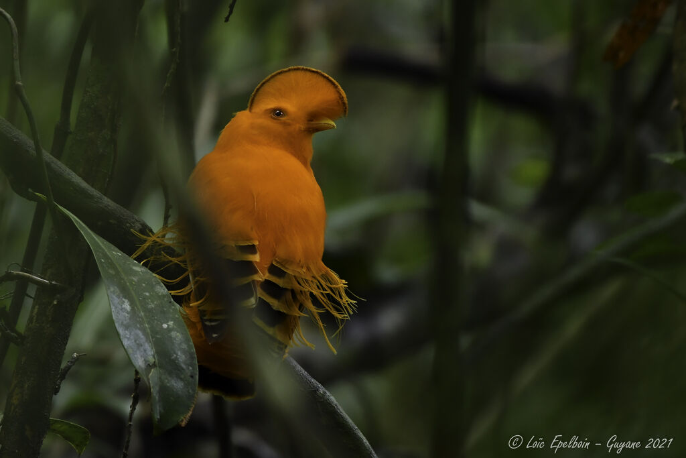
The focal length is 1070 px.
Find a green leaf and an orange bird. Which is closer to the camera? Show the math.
Green leaf: pixel (149, 329), depth ~ 76.1 cm
Orange bird: pixel (262, 226), depth ~ 84.3 cm
Depths: 76.1 < 84.3
Closer to the camera: green leaf
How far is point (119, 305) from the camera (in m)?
0.77
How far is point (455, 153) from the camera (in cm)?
85.6
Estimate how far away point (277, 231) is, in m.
0.85
